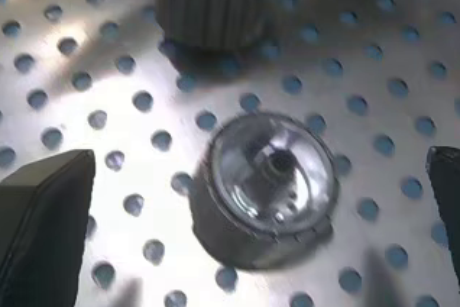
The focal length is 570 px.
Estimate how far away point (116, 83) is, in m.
0.177
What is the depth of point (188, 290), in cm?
14.9
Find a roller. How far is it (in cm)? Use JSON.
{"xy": [263, 187], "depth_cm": 14.0}
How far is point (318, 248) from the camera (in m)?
0.152
